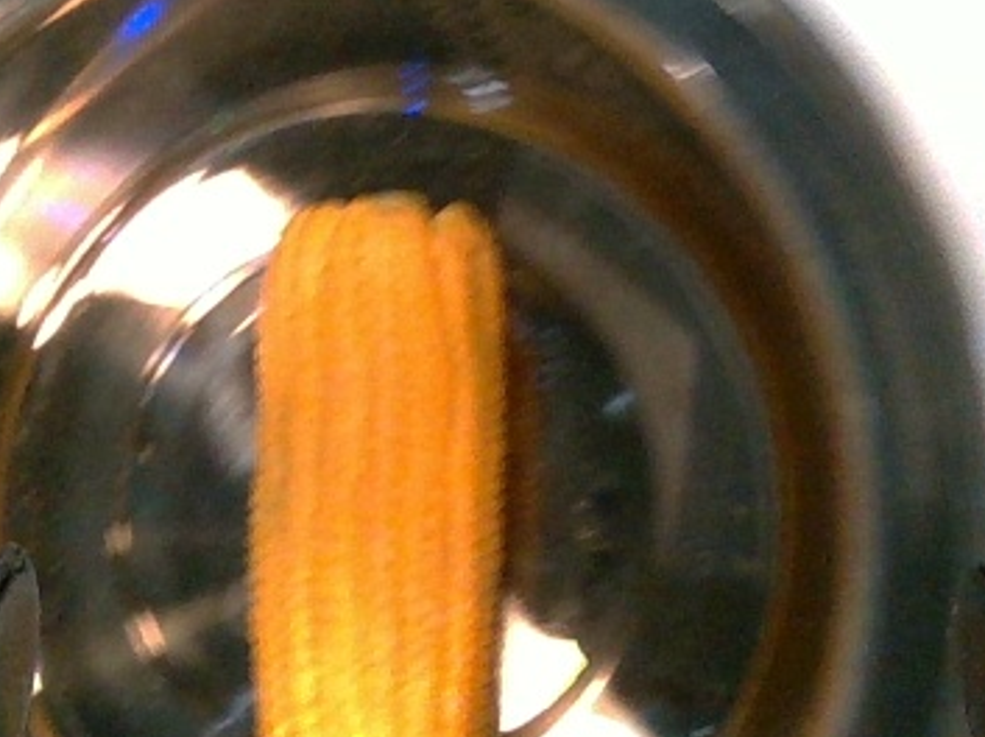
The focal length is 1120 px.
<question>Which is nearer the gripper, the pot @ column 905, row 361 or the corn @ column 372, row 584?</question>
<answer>the pot</answer>
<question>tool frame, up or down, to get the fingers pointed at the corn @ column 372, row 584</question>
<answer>down</answer>
